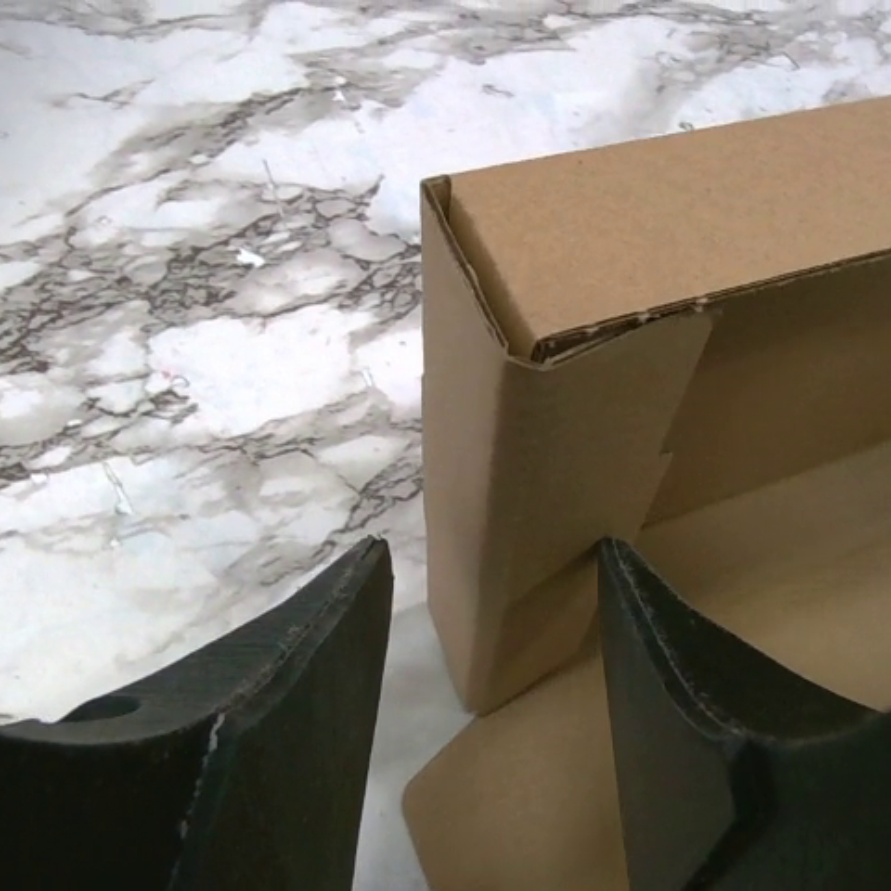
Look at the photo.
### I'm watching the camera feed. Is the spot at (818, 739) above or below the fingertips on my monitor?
below

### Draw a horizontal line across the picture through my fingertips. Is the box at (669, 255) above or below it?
above

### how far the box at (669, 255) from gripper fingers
7.1 centimetres

